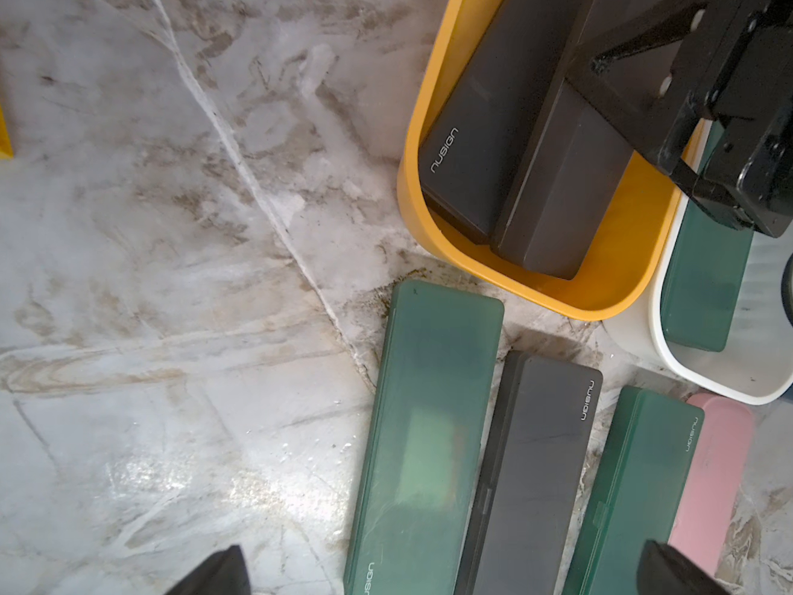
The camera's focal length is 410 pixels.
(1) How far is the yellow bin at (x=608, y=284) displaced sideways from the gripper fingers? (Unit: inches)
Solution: 4.0 in to the right
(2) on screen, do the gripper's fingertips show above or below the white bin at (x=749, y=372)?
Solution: Below
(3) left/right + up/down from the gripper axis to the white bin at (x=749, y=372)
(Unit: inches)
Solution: 9.4 in to the right, 3.1 in down
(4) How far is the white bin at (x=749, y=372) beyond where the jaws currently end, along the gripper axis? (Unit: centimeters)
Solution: 21.0 cm
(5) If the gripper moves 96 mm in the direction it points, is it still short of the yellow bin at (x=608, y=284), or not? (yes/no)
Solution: Yes
